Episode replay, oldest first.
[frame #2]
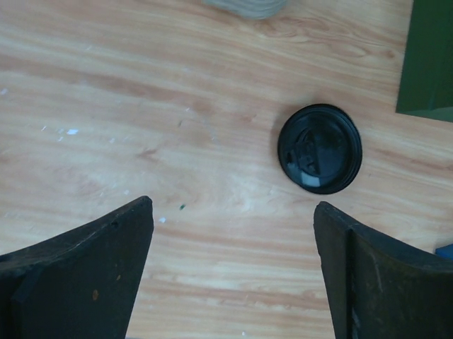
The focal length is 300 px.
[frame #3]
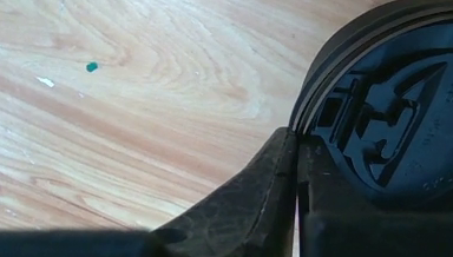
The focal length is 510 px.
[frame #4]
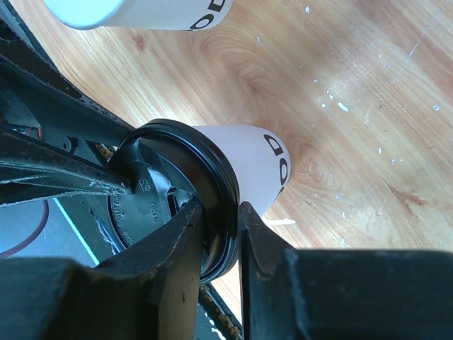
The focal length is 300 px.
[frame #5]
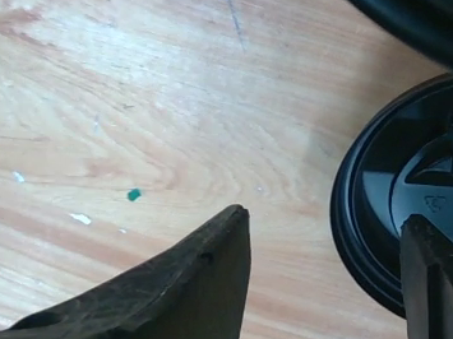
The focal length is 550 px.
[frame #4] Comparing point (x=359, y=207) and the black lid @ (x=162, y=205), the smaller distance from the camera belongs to the black lid @ (x=162, y=205).
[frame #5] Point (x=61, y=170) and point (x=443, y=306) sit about 6 inches from each other.
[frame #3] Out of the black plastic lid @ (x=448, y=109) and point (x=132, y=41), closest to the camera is the black plastic lid @ (x=448, y=109).
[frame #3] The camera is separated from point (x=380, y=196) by 7 inches.
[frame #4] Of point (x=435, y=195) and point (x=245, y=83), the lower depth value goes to point (x=435, y=195).
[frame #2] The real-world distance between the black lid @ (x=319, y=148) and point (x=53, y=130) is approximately 11 inches.
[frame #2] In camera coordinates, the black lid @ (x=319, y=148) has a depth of 13 inches.
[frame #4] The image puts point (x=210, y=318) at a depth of 13 inches.
